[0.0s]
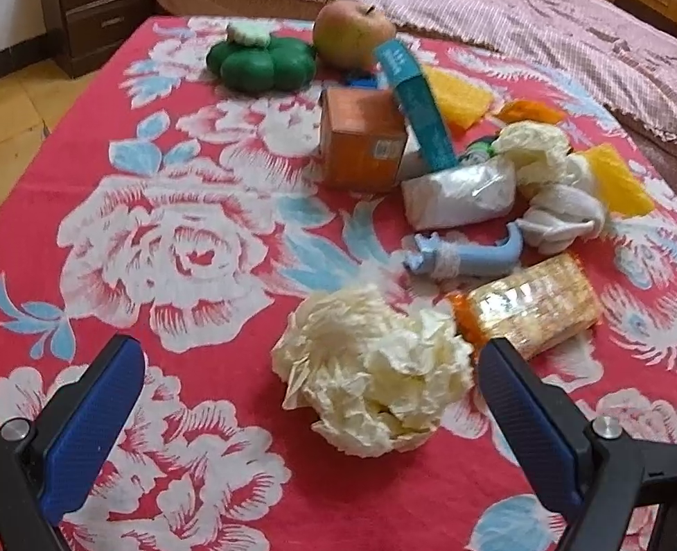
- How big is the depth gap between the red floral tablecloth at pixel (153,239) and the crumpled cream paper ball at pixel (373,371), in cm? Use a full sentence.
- The red floral tablecloth at pixel (153,239) sits deeper in the scene than the crumpled cream paper ball at pixel (373,371), by 7.1cm.
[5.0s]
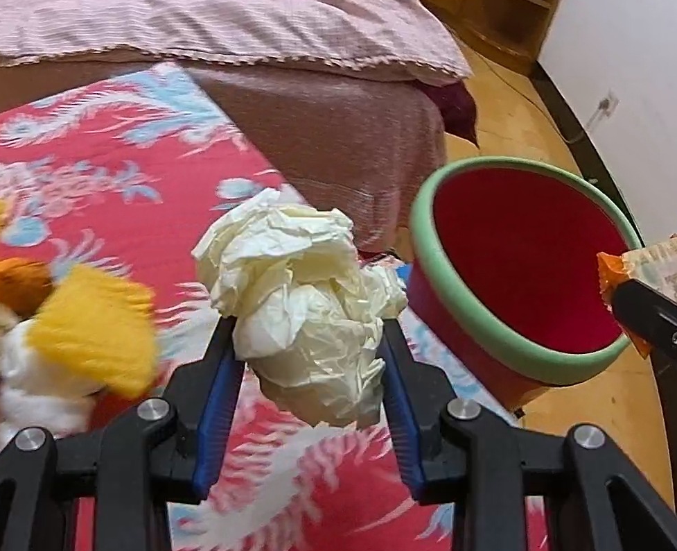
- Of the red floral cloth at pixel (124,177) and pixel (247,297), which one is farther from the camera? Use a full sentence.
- Comparing pixel (247,297) with the red floral cloth at pixel (124,177), the object at greater depth is the red floral cloth at pixel (124,177).
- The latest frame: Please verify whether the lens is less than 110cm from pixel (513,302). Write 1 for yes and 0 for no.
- 1
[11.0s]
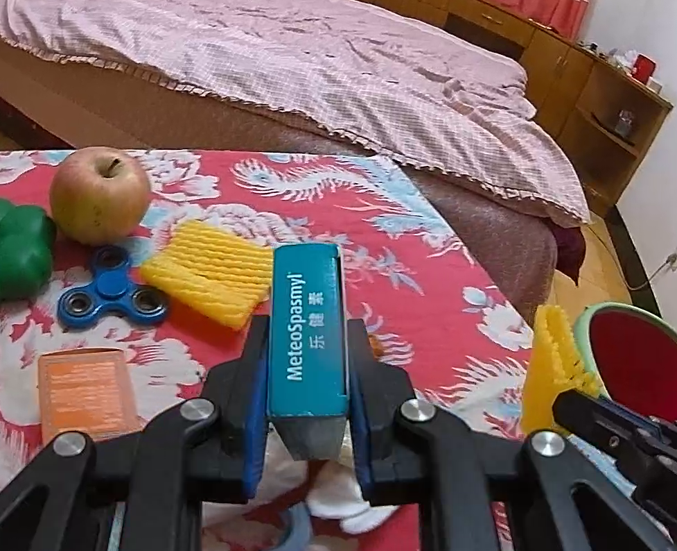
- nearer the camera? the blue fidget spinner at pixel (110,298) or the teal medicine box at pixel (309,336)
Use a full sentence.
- Of the blue fidget spinner at pixel (110,298) and the teal medicine box at pixel (309,336), the shallower in depth is the teal medicine box.
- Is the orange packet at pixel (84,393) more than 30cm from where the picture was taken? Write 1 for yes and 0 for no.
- 0
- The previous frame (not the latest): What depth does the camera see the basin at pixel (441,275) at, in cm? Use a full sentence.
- The basin at pixel (441,275) appears at a camera distance of 30.4cm.
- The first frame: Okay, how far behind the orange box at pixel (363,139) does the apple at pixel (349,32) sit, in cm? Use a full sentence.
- How much farther the apple at pixel (349,32) is than the orange box at pixel (363,139) from the camera: 9.0cm.
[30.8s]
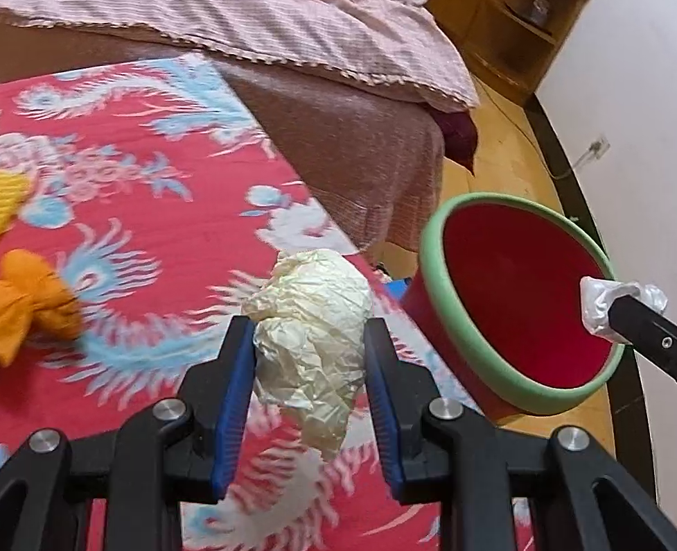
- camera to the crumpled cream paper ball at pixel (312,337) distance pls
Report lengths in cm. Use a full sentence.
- The photo places the crumpled cream paper ball at pixel (312,337) at a depth of 11.0cm.
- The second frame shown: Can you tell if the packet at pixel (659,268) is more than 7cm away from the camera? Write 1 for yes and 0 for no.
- 1
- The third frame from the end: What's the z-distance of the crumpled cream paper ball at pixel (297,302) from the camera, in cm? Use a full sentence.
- Seen from the camera, the crumpled cream paper ball at pixel (297,302) lies at a depth of 10.3cm.
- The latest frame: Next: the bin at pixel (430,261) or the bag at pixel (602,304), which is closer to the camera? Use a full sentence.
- Comparing the bin at pixel (430,261) and the bag at pixel (602,304), the smaller distance from the camera belongs to the bag.
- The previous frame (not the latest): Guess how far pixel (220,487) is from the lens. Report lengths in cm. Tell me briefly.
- The estimated depth of pixel (220,487) from the camera is 7.1cm.
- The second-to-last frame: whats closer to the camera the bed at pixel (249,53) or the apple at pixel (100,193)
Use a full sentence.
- Comparing the bed at pixel (249,53) and the apple at pixel (100,193), the smaller distance from the camera belongs to the apple.
